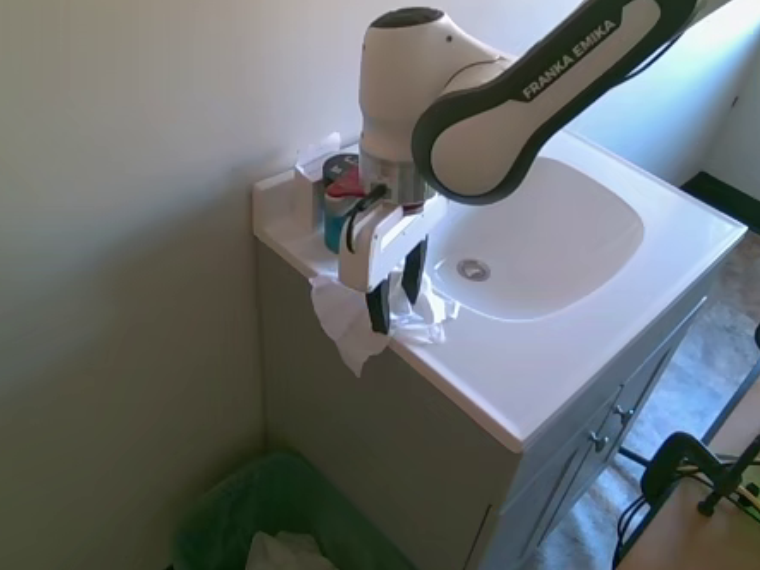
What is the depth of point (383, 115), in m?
0.638
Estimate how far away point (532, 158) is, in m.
0.553
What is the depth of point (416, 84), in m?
0.619
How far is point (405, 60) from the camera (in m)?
0.607
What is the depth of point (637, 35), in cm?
49.8
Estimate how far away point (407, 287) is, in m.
0.842
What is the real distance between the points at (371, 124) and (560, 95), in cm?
20.3
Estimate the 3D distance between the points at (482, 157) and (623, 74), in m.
0.122
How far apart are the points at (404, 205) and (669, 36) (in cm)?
29.4
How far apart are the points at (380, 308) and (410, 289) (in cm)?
8.8
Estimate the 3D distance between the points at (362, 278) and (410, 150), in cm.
13.5
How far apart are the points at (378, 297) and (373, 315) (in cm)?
3.4
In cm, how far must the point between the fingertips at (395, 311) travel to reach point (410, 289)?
3.7
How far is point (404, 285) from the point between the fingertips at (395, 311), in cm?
3.8
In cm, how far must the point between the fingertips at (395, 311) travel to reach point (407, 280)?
4.2
